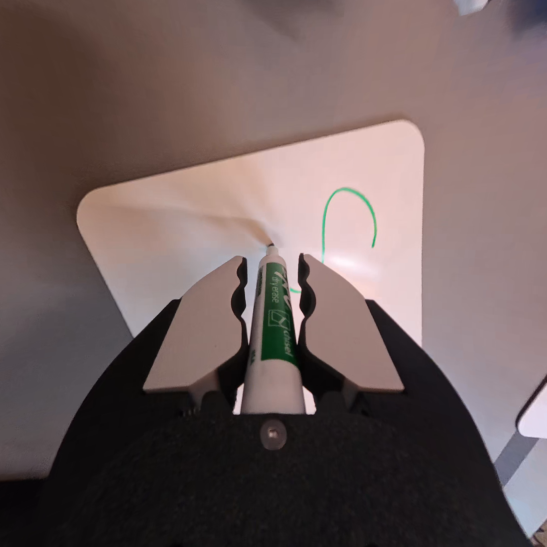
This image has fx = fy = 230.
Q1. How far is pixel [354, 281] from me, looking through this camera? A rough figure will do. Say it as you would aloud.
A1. eighteen centimetres

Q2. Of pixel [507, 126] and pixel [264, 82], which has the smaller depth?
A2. pixel [264, 82]

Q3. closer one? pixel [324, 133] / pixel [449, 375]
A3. pixel [324, 133]

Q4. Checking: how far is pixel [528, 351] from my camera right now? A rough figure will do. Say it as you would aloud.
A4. twenty-four centimetres

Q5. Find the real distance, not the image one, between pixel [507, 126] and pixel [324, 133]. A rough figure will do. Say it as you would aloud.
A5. thirteen centimetres

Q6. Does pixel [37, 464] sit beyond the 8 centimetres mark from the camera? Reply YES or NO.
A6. YES

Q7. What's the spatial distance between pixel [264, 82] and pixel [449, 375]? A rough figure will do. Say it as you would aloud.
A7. thirty centimetres

